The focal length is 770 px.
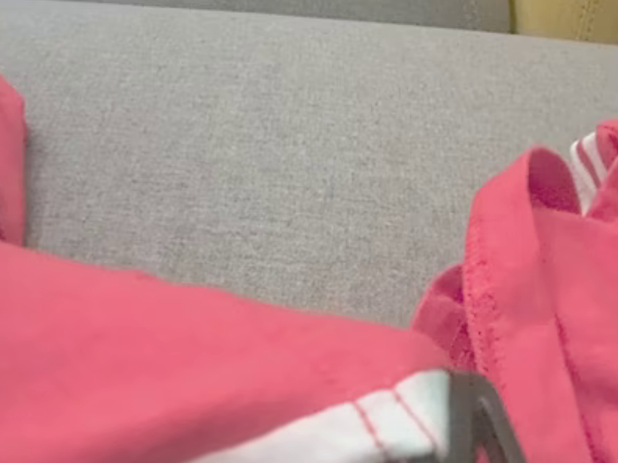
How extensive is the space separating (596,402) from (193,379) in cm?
8.4

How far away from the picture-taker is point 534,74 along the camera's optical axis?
0.340 metres

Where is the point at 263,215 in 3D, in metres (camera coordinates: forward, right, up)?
(0.247, -0.013, 0.005)

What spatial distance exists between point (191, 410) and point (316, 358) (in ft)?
0.053

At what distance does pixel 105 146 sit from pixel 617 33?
34.7cm

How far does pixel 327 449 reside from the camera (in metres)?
0.086

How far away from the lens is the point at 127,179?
0.857 feet

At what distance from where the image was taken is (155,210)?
9.77 inches

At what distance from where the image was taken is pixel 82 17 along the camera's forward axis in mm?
368

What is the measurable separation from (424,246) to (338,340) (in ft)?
0.462

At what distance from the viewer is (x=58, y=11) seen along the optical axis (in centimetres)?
37.4

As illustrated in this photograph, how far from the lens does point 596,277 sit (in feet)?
0.528

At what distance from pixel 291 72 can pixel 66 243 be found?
12.8 cm

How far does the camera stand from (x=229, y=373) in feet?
0.310

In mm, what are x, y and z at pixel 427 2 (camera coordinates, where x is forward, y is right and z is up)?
(542, 82, 155)

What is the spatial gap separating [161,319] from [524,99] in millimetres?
247

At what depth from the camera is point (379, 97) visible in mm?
310

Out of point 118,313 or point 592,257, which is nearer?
point 118,313

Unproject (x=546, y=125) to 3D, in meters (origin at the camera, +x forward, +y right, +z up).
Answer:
(0.297, 0.092, 0.041)
